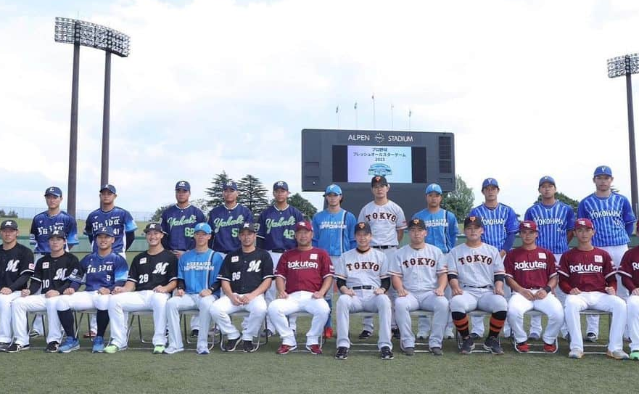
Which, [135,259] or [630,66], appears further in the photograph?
[630,66]

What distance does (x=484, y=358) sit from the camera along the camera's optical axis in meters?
5.96

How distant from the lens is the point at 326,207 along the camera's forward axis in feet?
25.6

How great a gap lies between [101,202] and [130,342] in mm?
1911

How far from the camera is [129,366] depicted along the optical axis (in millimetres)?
5677

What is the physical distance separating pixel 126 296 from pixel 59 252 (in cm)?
117

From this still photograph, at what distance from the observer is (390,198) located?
20.0 metres

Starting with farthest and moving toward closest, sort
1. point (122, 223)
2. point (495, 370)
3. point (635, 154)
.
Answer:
1. point (635, 154)
2. point (122, 223)
3. point (495, 370)

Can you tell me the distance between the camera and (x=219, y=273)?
682 cm

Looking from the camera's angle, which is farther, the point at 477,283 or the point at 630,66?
the point at 630,66

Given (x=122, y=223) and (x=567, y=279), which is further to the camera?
(x=122, y=223)

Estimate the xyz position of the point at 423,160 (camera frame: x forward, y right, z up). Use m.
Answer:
(20.49, 3.63, 1.27)

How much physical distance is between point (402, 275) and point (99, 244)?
3.63m

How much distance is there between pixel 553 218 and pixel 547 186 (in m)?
0.42

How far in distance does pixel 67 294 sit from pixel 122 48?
3078 cm

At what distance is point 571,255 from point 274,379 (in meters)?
3.63

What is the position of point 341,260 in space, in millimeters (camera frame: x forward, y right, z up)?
(6821, 262, -732)

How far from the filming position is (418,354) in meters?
6.19

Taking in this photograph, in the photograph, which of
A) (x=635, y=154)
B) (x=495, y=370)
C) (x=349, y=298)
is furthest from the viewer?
(x=635, y=154)

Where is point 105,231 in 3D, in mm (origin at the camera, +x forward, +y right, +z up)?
(7174, -2596, -414)

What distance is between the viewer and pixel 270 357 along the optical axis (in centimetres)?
609

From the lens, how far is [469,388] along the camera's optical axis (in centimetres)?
473

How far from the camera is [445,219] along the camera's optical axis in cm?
732
